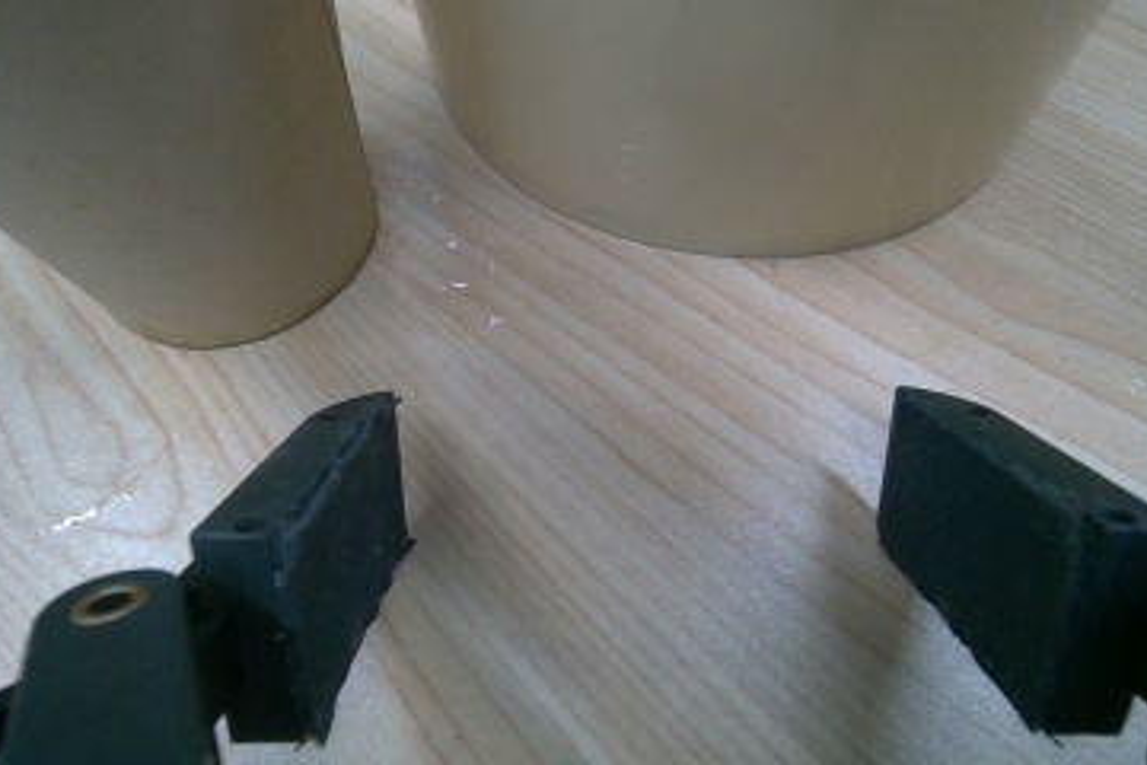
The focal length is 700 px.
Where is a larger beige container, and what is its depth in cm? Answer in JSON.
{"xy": [750, 125], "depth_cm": 10.4}
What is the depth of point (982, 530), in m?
0.07
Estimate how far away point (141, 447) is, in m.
0.11
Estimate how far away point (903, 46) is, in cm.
9.3
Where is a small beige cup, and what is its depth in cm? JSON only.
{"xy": [135, 125], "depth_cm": 8.0}
